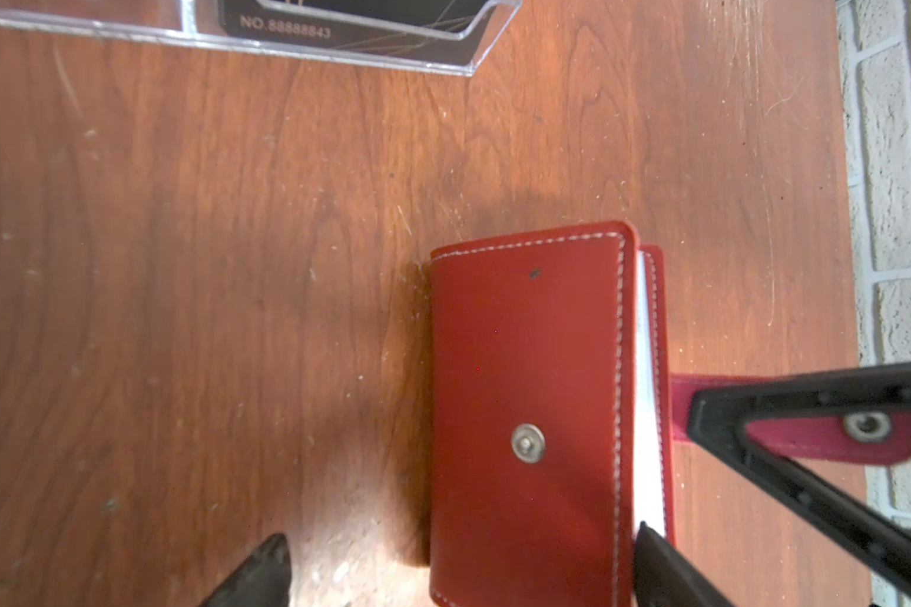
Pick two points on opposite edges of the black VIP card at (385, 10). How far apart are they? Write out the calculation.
Actual size ≈ 7.9 cm
Opposite edges: (219, 10), (480, 10)
Apparent size = 480 - 219 = 261 px
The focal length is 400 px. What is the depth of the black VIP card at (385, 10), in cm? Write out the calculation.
Distance from the camera = focal length × actual size / apparent size = 400 × 7.9 / 261 = 12.1 cm
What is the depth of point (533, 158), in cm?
17.7
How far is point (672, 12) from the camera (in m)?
0.258
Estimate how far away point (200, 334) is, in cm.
10.4
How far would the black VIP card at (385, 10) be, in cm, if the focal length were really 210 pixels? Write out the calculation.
Distance from the camera = focal length × actual size / apparent size = 210 × 7.9 / 261 = 6.4 cm
